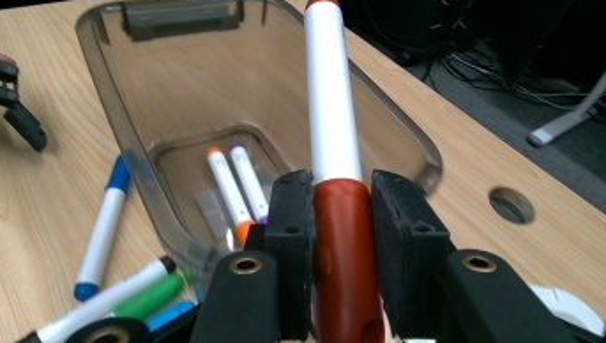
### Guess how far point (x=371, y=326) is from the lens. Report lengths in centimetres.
8.2

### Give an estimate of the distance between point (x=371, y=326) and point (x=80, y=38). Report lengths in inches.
10.1

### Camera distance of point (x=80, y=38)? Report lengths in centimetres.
24.7

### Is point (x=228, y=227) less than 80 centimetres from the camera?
Yes.

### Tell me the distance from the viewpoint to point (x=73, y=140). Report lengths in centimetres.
35.3

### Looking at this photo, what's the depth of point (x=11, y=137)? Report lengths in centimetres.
34.5

